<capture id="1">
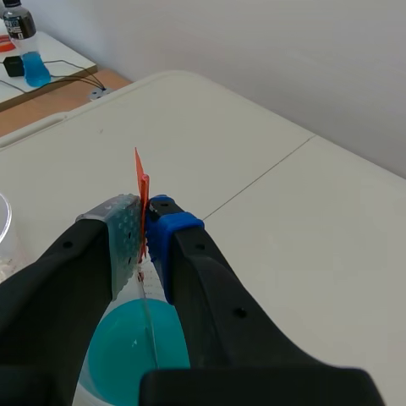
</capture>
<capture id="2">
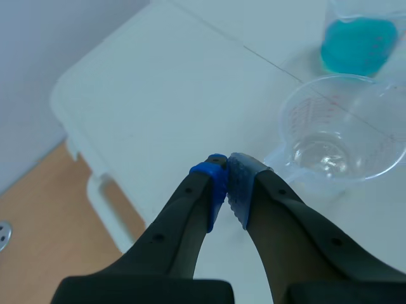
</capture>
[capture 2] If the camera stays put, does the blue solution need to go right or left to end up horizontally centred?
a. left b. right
a
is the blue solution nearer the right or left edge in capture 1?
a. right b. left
b
